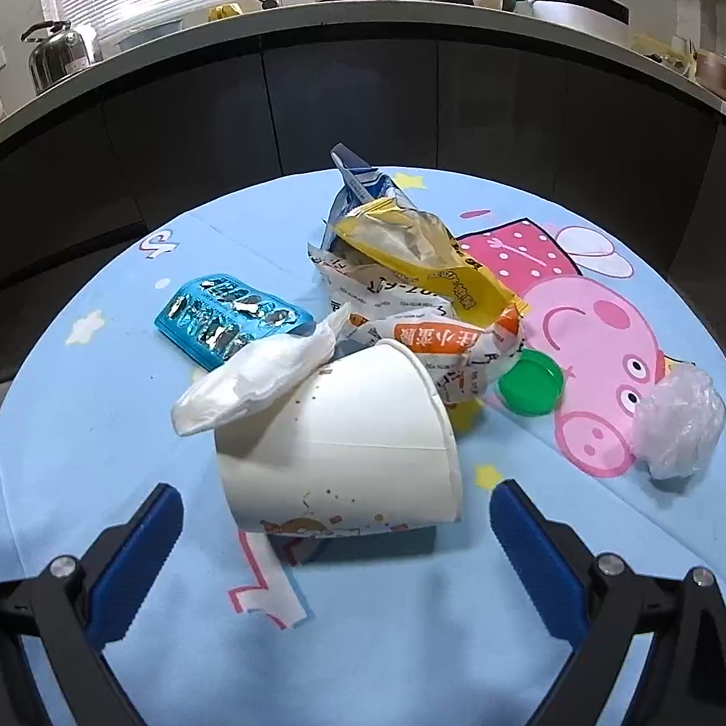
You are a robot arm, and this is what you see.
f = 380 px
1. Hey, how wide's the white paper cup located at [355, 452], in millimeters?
approximately 82 millimeters
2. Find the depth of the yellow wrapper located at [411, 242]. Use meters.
approximately 0.210 meters
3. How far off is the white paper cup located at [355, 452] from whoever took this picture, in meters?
approximately 0.128 meters
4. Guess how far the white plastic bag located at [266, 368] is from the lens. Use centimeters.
approximately 12.9 centimeters
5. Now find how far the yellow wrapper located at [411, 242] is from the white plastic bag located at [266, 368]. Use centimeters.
approximately 12.9 centimeters
